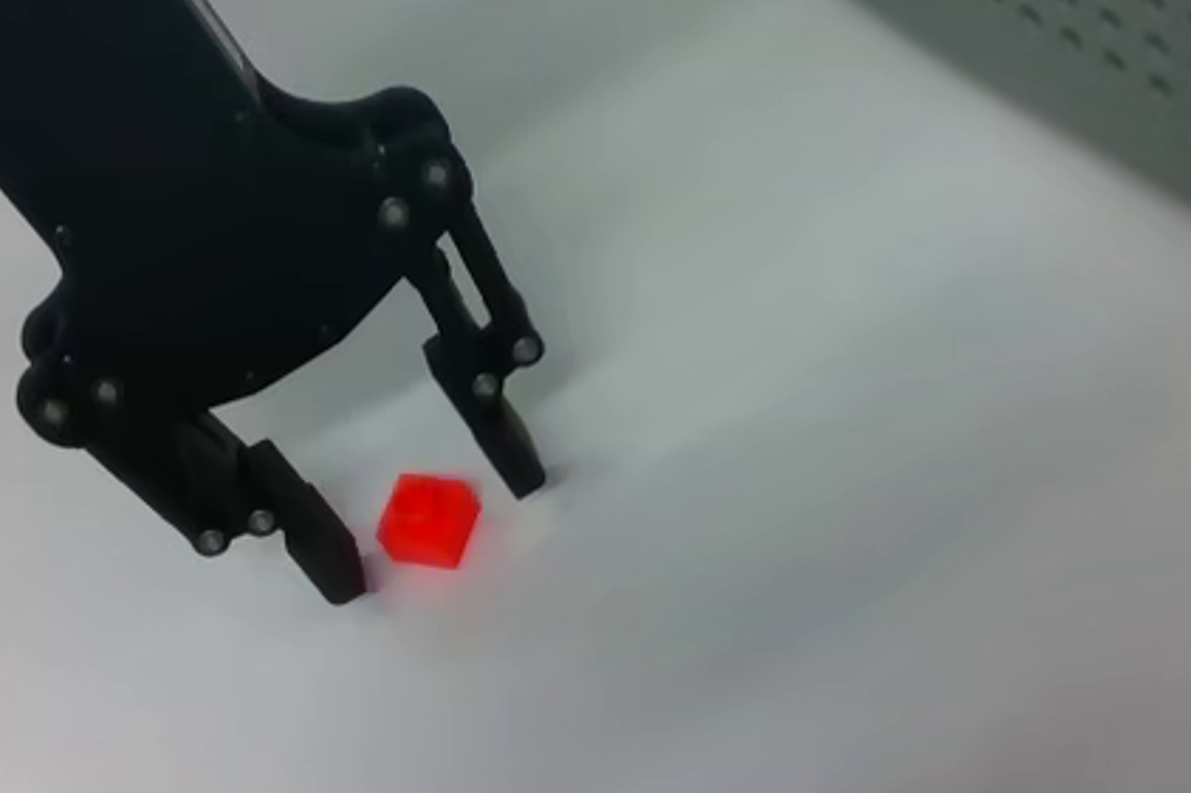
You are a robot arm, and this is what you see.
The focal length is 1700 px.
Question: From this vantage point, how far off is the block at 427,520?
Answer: 339 mm

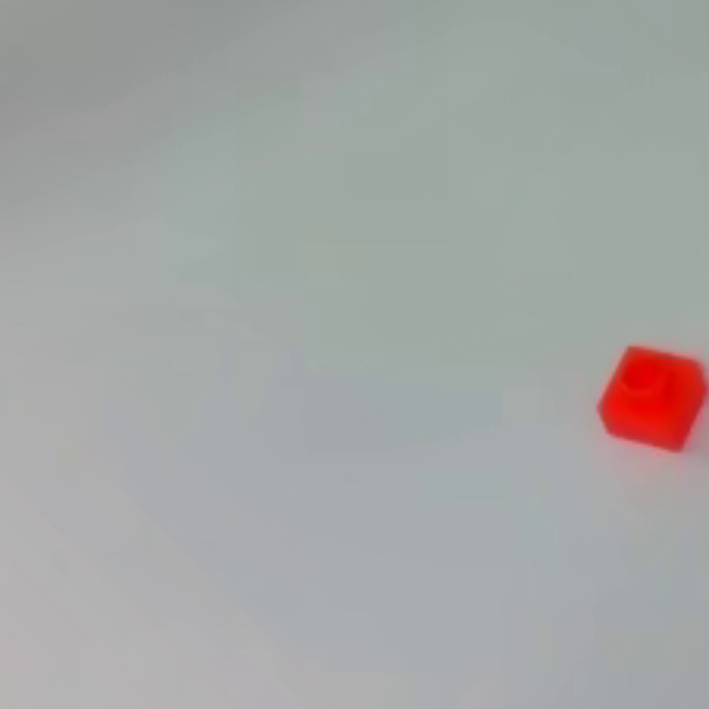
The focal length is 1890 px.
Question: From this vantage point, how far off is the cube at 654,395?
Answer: 358 mm

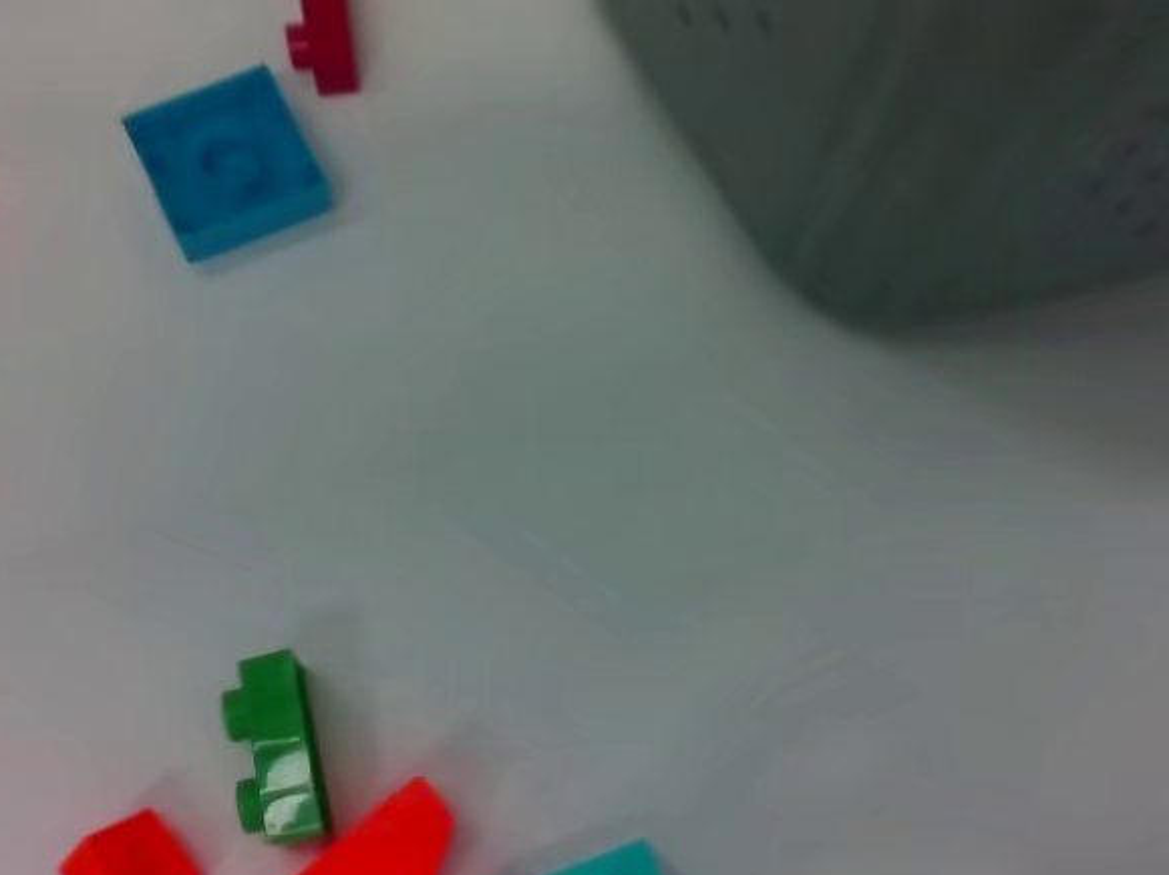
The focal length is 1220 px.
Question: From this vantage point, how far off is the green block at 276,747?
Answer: 207 mm

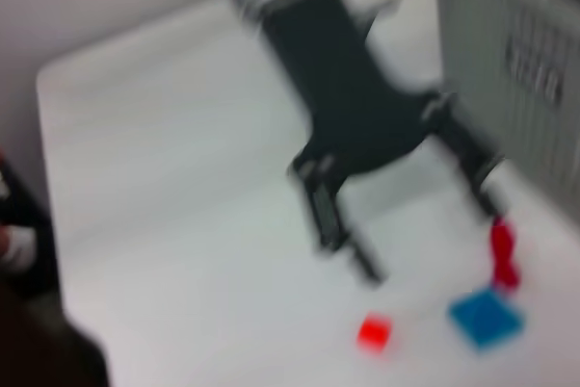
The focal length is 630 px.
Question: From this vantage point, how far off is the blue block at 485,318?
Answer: 373 mm

